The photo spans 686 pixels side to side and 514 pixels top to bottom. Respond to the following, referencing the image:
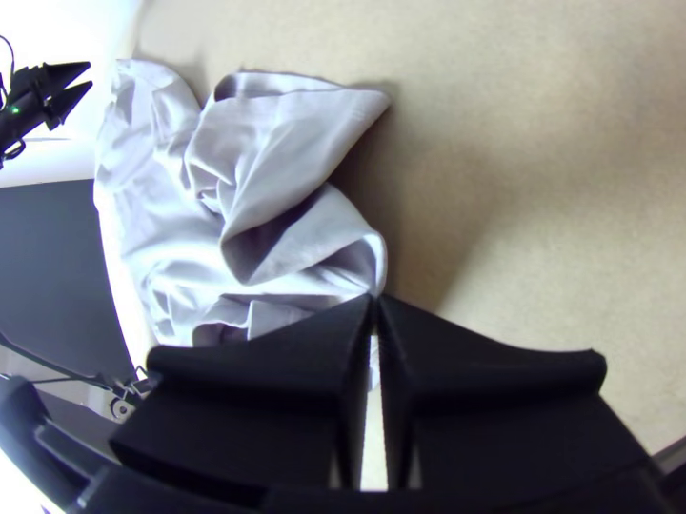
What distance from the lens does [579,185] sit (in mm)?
96

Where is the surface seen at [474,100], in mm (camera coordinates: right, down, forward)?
(53, -63, 113)

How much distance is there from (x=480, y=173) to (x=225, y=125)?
0.148m

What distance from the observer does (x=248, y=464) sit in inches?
1.28

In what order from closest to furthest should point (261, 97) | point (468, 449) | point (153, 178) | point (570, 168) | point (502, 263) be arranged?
point (468, 449), point (570, 168), point (502, 263), point (261, 97), point (153, 178)

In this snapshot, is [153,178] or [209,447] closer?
[209,447]

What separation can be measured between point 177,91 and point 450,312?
26.3 centimetres

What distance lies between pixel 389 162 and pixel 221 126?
0.356 ft

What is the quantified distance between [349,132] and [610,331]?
0.462ft

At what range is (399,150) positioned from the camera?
139 millimetres

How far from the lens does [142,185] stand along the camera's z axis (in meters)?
0.299

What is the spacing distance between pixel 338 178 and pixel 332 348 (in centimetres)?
11.9

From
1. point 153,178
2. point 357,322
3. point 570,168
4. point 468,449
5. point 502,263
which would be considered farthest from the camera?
point 153,178

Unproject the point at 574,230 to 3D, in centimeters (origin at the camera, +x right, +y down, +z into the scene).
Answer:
(8.7, -0.8, 10.1)

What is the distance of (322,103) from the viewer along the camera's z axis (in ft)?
0.471

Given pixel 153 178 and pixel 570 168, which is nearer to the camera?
pixel 570 168

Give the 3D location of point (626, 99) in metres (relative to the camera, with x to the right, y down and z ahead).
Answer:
(0.103, -0.055, 0.075)

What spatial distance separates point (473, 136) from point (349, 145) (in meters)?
0.053

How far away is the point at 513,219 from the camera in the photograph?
0.379ft

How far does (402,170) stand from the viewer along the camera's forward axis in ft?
0.461

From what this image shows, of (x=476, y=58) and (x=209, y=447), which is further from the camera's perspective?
(x=476, y=58)

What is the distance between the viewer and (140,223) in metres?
0.300

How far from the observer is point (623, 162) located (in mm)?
83
